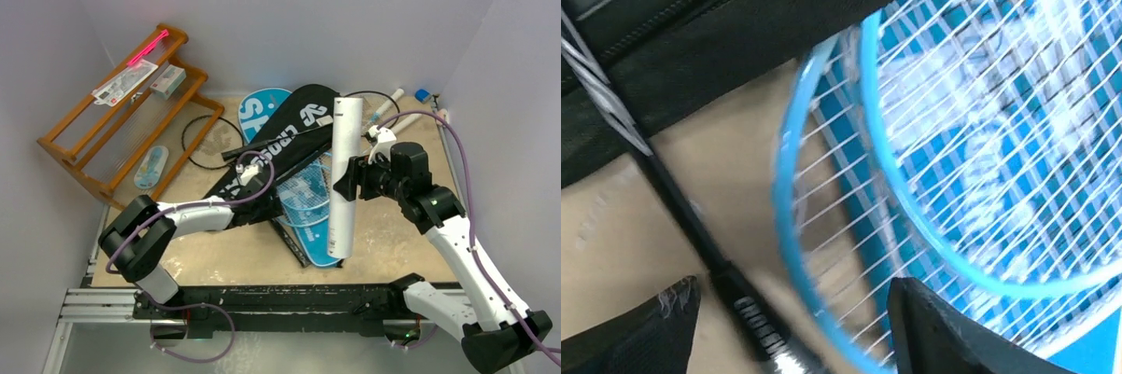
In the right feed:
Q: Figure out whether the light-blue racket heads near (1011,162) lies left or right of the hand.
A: Right.
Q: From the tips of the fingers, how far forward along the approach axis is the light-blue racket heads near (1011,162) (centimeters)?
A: 5.7 cm.
